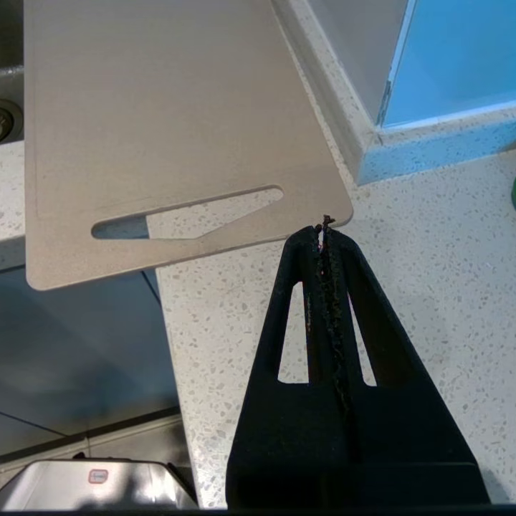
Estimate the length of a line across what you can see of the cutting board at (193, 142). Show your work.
Physical size ≈ 27.4 cm
Opposite edges: (25, 144), (324, 141)
Size in the image = √((324 − 25)² + (144 − 141)²) = 299 px
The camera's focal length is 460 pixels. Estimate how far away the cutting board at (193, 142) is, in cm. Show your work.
Distance from the camera = focal length × physical size ÷ size in the image = 460 × 27.4 ÷ 299 = 42.2 cm
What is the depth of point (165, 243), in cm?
37.6
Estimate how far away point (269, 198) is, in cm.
39.4
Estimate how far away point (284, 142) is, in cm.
41.6
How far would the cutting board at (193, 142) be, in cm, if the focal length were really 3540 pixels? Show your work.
Distance from the camera = focal length × physical size ÷ size in the image = 3540 × 27.4 ÷ 299 = 324.4 cm
